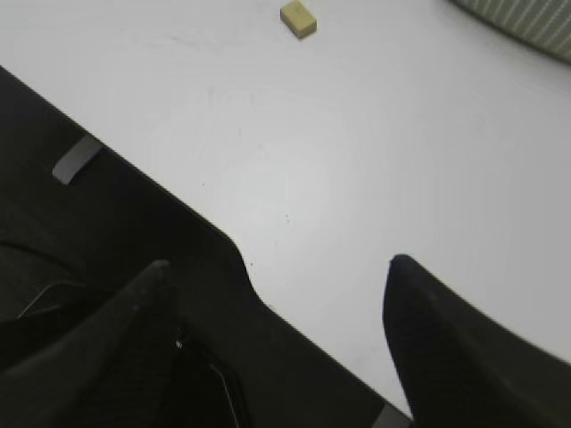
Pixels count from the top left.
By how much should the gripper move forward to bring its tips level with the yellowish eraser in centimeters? About 35.1 centimeters.
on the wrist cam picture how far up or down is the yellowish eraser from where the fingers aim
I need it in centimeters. Move 5.9 centimeters up.
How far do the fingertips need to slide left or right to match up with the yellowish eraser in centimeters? 1.8 centimeters right.
